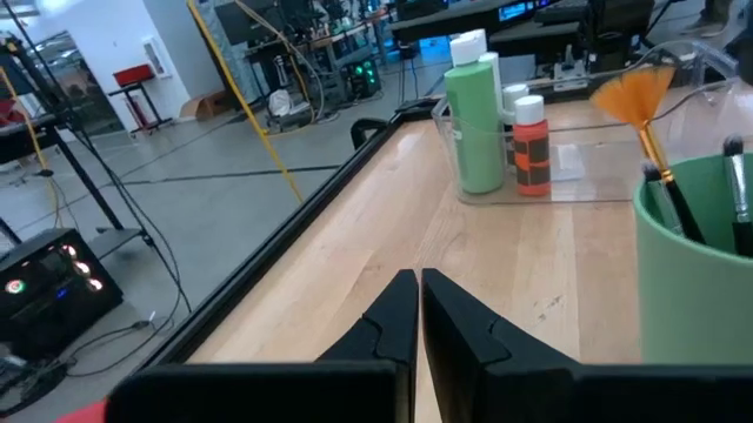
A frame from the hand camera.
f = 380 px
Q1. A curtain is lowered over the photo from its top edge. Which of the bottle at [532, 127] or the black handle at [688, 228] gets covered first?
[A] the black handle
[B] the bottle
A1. [B]

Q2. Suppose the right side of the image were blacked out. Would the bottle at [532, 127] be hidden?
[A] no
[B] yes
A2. [B]

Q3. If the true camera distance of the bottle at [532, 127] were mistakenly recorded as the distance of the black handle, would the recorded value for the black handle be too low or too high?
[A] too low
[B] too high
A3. [B]

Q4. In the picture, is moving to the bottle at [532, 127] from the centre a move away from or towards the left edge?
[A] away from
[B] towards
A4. [A]

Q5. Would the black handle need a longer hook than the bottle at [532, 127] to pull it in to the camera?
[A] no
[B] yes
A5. [A]

